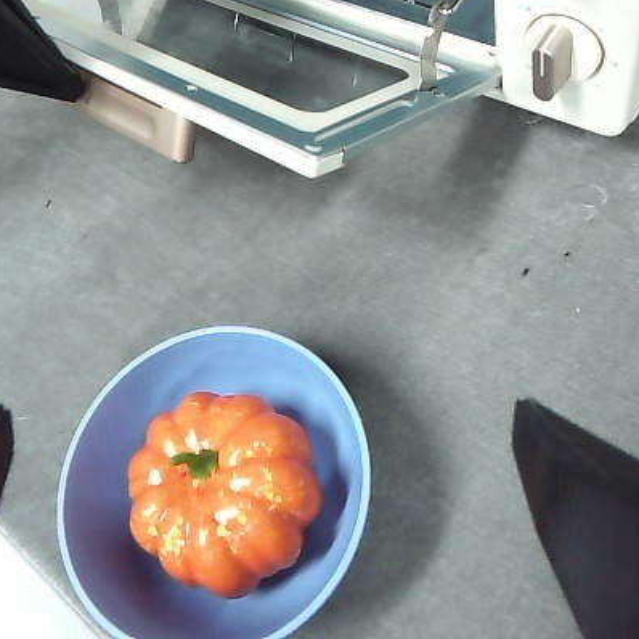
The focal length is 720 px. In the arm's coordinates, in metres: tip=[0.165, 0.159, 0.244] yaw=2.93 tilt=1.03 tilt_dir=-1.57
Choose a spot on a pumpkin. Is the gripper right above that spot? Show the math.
Pumpkin: pixel (219, 492)
Where the gripper would land: (434, 630)
Error right in the image ~ -0.072 m
Error up in the image ~ 0.044 m
Image right, in the arm's axes = (cos(yaw), sin(yaw)) = (cos(2.93), sin(2.93)) = (-0.978, 0.210)
Image up, in the arm's axes = (-sin(yaw), cos(yaw)) = (-0.210, -0.978)
Move = error right * image right + error up * image up = -0.072 * (-0.978, 0.210) + 0.044 * (-0.210, -0.978) = (0.061, -0.058) m
Target = tip + move = (0.165, 0.159) + (0.061, -0.058) = (0.226, 0.101) m
Distance to move = sqrt(0.061**2 + (-0.058)**2) = 0.084 m
Lined up (within 0.02 m)? 0.084 >= 0.02, so no
